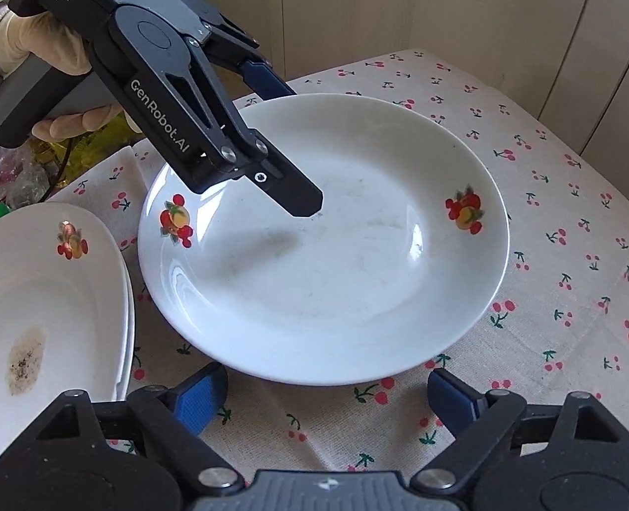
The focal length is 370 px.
<question>Who's closer to the camera, the point at (305, 405) or the point at (475, 193)?</question>
<answer>The point at (305, 405)</answer>
<question>Who's closer to the camera, the point at (435, 240) or the point at (294, 433)?</question>
<answer>The point at (294, 433)</answer>
<question>Who's closer to the camera, the point at (203, 360) or the point at (395, 228)?</question>
<answer>The point at (203, 360)</answer>
<question>How much distance separates the camera from the point at (566, 239) in centimeters?</question>
<answer>19.5 cm</answer>
<question>Distance, the point at (435, 240) to the point at (305, 405) in centimeters?</question>
<answer>10.8 cm</answer>
